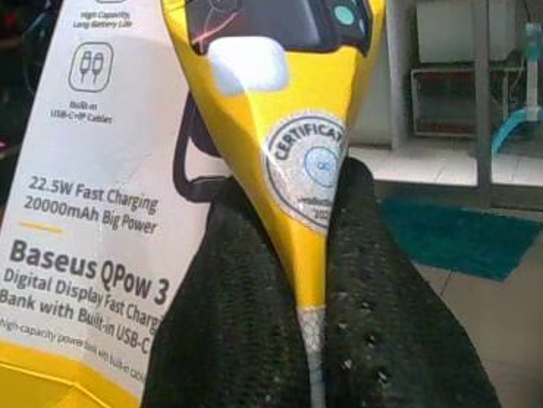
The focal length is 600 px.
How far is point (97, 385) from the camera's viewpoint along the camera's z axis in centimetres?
13.2

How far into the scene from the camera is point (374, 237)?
74mm

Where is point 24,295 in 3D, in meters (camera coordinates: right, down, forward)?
(-0.059, 0.022, 0.142)

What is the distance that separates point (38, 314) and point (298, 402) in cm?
9.7

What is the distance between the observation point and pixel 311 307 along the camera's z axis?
0.231ft

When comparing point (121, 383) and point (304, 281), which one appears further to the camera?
point (121, 383)

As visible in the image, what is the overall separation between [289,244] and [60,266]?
86mm

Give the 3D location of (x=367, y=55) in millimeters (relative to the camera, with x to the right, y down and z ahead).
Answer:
(14, -21, 83)

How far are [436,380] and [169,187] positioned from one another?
7.6cm

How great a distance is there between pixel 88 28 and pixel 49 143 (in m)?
0.030

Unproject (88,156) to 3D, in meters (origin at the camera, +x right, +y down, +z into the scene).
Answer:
(-0.043, -0.011, 0.138)

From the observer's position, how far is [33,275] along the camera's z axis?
0.142 metres

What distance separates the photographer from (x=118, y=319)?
129 mm

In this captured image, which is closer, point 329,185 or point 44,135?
point 329,185

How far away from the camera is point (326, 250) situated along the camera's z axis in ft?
0.240

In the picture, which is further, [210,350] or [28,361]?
[28,361]

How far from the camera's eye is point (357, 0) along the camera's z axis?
86mm

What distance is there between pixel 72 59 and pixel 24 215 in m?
0.040

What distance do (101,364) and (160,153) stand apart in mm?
48

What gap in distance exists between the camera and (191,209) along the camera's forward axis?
0.391ft

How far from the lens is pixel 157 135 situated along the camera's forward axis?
0.416 ft
